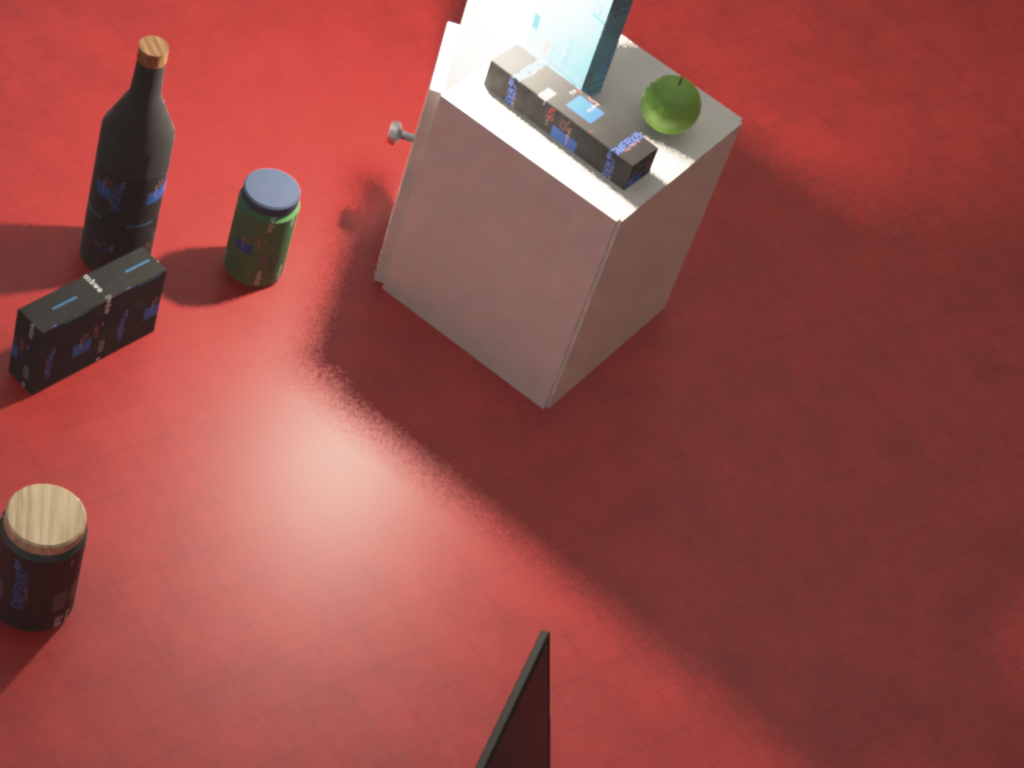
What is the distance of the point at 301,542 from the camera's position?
2578 millimetres

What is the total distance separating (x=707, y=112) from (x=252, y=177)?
484mm

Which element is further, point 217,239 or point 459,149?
point 217,239

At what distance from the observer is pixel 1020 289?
3.09m

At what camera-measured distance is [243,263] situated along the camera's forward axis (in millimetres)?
2761

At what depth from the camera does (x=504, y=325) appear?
274.5cm

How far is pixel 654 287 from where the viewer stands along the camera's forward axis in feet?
9.29

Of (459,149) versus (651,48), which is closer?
(459,149)

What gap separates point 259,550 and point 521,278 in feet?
1.32

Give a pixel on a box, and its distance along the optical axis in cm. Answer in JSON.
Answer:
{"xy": [570, 116], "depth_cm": 259.7}

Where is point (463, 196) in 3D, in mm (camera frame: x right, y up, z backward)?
(-50, 195, -2681)

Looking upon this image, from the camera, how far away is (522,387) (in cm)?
277.9

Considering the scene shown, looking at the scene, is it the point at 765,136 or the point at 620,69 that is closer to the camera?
the point at 620,69

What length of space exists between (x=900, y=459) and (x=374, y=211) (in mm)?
651

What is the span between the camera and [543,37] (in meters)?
2.66

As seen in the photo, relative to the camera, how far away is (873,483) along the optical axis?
282.3 cm

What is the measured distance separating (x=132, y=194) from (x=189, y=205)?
7.68 inches

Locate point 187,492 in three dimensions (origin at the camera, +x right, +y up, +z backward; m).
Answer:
(-0.325, -0.109, -2.585)
